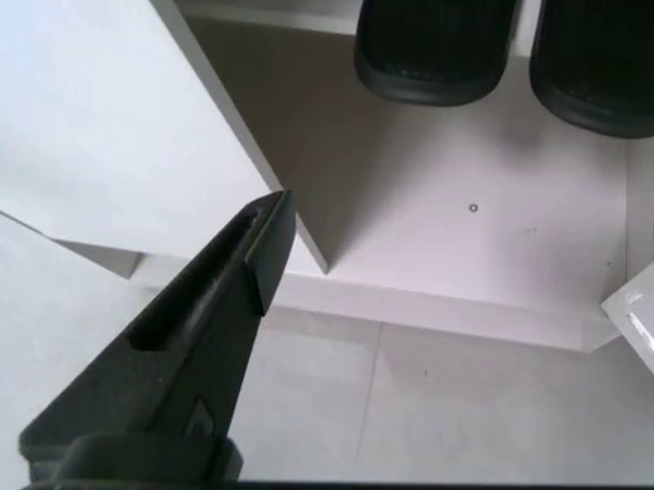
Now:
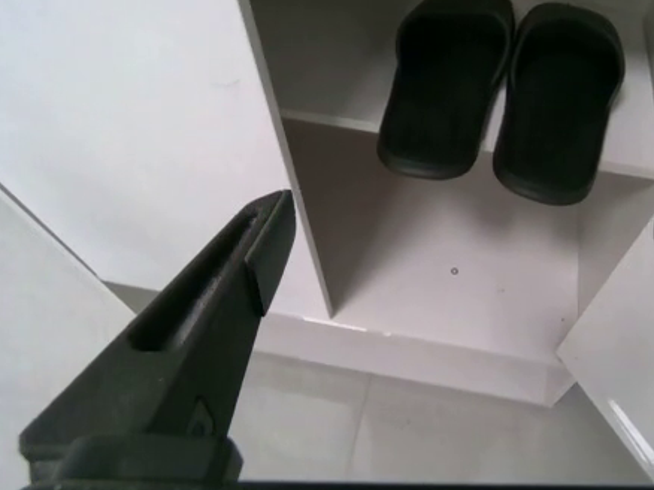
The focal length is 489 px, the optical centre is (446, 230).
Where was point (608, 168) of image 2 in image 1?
out of view
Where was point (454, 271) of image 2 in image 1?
[473, 207]
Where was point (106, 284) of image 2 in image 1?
[59, 243]
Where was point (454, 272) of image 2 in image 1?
[473, 209]
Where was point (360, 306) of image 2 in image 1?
[358, 259]
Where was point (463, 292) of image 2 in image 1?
[485, 233]
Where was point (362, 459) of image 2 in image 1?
[377, 418]
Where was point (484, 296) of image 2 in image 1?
[511, 238]
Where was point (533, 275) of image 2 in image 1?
[571, 209]
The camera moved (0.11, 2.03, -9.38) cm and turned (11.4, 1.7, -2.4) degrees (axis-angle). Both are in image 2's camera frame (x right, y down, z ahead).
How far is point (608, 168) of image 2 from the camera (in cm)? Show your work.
Same point in image 1: out of view, so can't triangulate
Depth by eye ~ 32.0 cm
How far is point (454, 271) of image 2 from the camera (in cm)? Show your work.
Same point in image 1: (473, 207)
Lens distortion: small
Without the rotation = (473, 207) rotated by (-11.4, -1.7, 2.4) degrees = (458, 306)
Shift in y = 306 - 271 = 35 px
Pixels from centre = 306 - 230 = 76 px
Depth = (focal length * move down - pixels from centre * move ahead) / shift = (489 * 2.03 - 76 * (-9.38)) / 35 = (992.67 - (-712.88)) / 35 = 1705.55 / 35 = 48.7 cm
